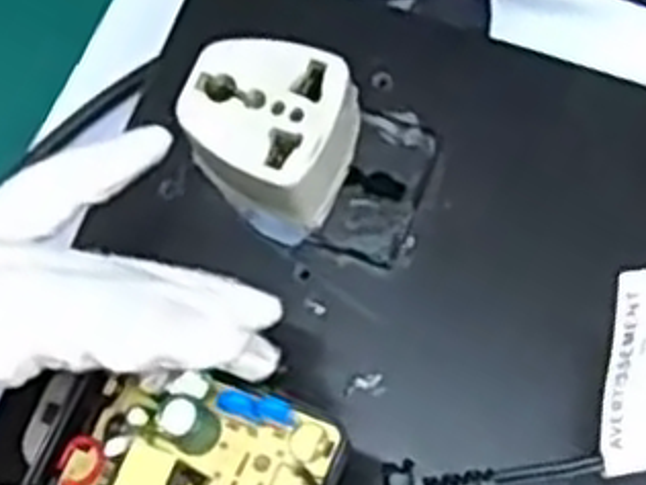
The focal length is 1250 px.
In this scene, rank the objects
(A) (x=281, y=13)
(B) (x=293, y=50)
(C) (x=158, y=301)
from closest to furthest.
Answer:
(C) (x=158, y=301) → (B) (x=293, y=50) → (A) (x=281, y=13)

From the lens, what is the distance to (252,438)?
0.840ft

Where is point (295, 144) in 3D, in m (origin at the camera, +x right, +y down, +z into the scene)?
(-0.007, -0.024, 0.304)

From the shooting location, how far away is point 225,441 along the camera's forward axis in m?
0.26

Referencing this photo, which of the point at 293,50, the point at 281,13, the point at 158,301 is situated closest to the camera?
the point at 158,301

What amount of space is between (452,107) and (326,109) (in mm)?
50

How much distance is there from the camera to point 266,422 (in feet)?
0.82

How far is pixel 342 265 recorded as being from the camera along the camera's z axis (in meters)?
0.33

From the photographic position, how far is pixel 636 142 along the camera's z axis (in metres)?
0.33

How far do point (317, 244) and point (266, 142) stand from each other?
1.39 inches

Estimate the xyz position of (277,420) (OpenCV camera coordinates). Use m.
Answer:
(-0.009, 0.036, 0.252)

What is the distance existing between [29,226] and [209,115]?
0.164 ft

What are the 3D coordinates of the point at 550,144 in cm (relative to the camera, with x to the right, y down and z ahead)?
(6.2, -2.7, 33.8)

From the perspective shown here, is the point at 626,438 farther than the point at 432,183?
No

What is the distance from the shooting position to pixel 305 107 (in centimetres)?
30.5

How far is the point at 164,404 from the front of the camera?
24.9 cm

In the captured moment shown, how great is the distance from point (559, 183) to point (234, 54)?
3.76 inches

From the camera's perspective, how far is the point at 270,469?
0.25 meters

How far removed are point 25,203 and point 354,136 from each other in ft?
0.28

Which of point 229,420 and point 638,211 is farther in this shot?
point 638,211

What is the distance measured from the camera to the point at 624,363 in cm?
24.5

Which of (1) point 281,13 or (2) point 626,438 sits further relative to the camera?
(1) point 281,13
